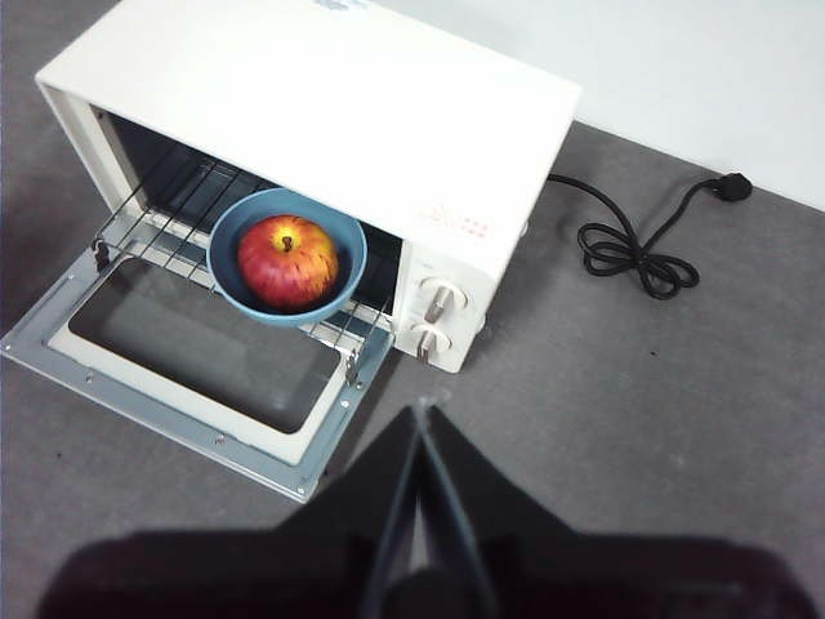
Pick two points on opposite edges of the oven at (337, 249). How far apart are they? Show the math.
Real size ≈ 34.6 cm
Endpoints: (66, 133), (484, 313)
Size in the image = √((484 − 66)² + (313 − 133)²) = 455 px
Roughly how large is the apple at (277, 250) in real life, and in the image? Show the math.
Real size ≈ 7.4 cm
Endpoints: (253, 225), (323, 296)
Size in the image = √((323 − 253)² + (296 − 225)²) = 100 px
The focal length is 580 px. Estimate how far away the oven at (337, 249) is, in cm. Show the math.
Depth = focal length × real size ÷ size in the image = 580 × 34.6 ÷ 455 = 44.1 cm
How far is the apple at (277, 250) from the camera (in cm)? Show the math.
Depth = focal length × real size ÷ size in the image = 580 × 7.4 ÷ 100 = 42.9 cm
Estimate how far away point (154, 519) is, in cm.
47.0
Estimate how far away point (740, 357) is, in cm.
61.4
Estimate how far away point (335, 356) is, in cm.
55.9
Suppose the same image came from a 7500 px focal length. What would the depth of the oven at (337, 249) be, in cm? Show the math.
Depth = focal length × real size ÷ size in the image = 7500 × 34.6 ÷ 455 = 570.3 cm
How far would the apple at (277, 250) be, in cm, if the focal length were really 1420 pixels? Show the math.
Depth = focal length × real size ÷ size in the image = 1420 × 7.4 ÷ 100 = 105.1 cm
